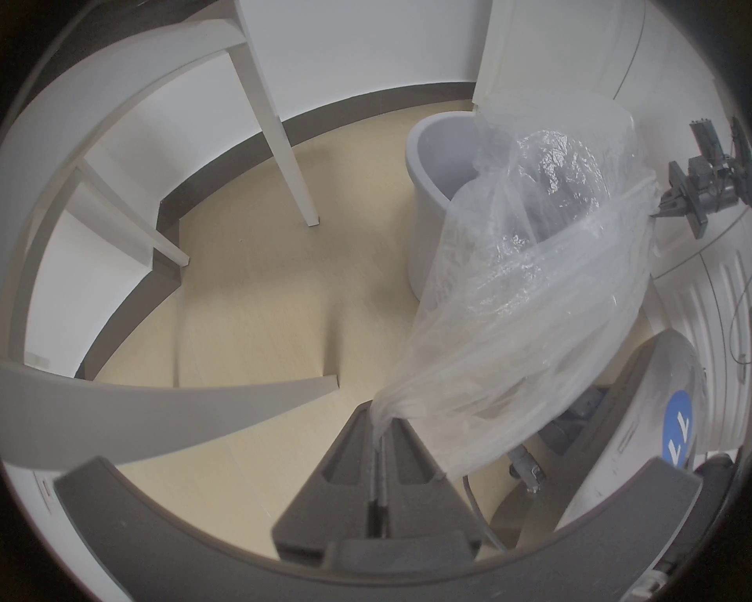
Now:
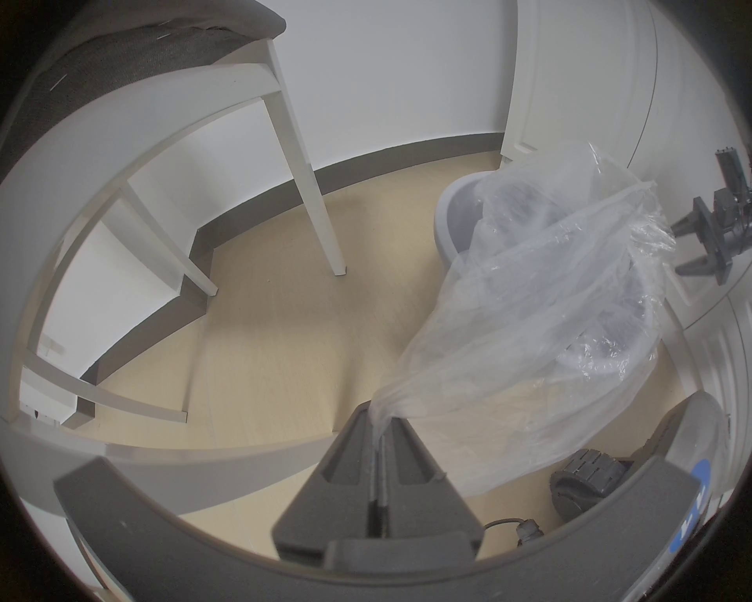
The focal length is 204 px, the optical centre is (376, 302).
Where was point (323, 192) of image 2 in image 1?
[292, 143]
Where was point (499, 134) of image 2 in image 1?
[471, 83]
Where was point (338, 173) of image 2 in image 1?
[307, 123]
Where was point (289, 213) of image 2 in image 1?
[255, 170]
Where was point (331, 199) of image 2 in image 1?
[300, 150]
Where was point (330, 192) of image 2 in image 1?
[299, 143]
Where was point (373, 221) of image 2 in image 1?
[343, 170]
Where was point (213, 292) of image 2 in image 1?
[185, 262]
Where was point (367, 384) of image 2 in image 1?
[351, 327]
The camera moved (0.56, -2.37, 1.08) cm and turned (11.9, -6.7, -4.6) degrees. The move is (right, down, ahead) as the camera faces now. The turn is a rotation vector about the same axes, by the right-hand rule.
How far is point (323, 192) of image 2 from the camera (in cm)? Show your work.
Match in image 1: (292, 143)
Lens distortion: too large to triangulate
Depth by eye ≈ 63.9 cm
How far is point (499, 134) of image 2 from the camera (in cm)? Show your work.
Match in image 1: (471, 83)
Lens distortion: too large to triangulate
Depth by eye ≈ 69.3 cm
